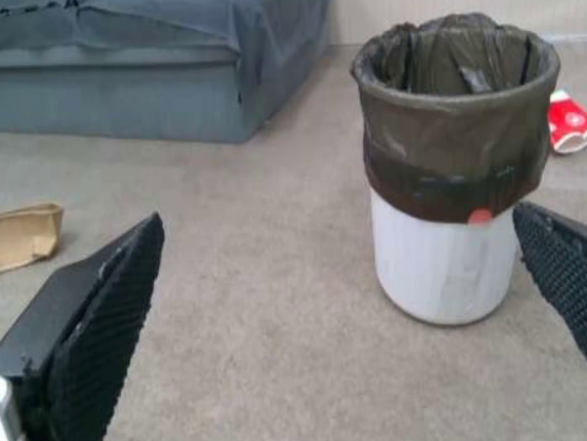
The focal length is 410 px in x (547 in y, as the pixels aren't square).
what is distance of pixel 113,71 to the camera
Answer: Somewhere near 113.0 cm.
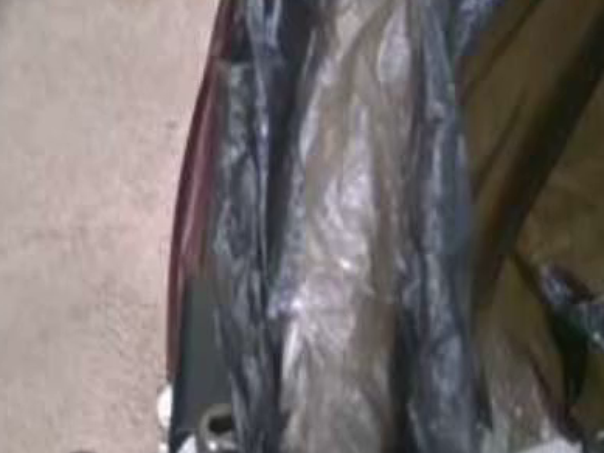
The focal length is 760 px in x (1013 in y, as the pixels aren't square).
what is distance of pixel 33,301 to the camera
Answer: Somewhere near 54.0 cm.
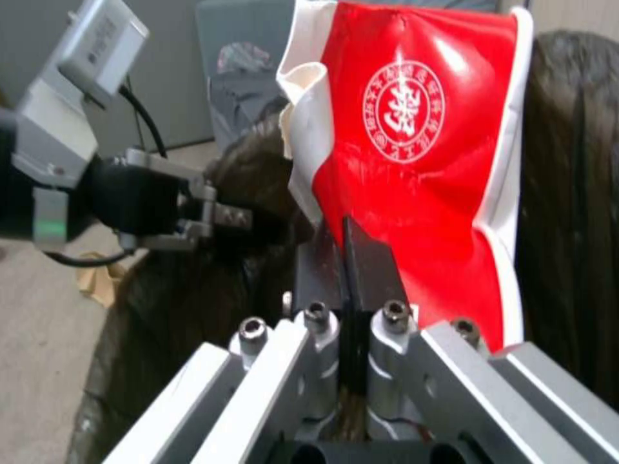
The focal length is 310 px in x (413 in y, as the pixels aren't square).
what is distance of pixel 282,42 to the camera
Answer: Somewhere near 163.0 cm.
